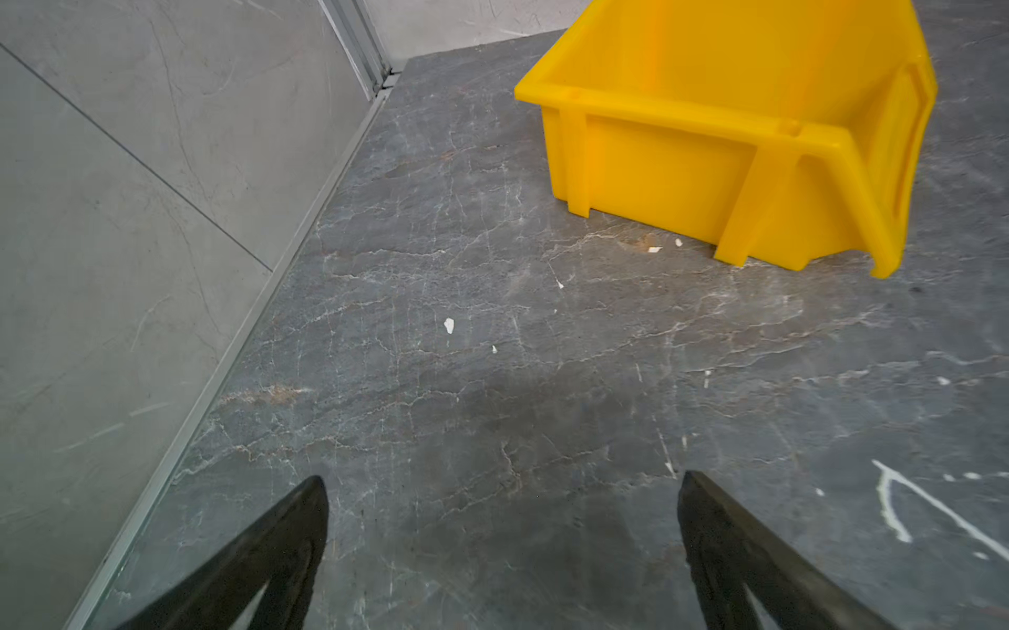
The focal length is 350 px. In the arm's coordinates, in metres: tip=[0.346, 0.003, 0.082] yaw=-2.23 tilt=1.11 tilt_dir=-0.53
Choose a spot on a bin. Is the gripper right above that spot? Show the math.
Bin: pixel (733, 119)
Spot straight below the gripper: (542, 534)
Error right in the image: about 0.102 m
Error up in the image: about 0.127 m
Image right, in the arm's axes = (cos(yaw), sin(yaw)) = (cos(-2.23), sin(-2.23)) = (-0.612, -0.790)
Image up, in the arm's axes = (-sin(yaw), cos(yaw)) = (0.790, -0.612)
Move = error right * image right + error up * image up = 0.102 * (-0.612, -0.790) + 0.127 * (0.790, -0.612) = (0.038, -0.158) m
Goal = tip + move = (0.346, 0.003) + (0.038, -0.158) = (0.384, -0.155) m
Length of the move = sqrt(0.038^2 + (-0.158)^2) = 0.163 m
Lined up (within 0.02 m)? 0.163 >= 0.02, so no
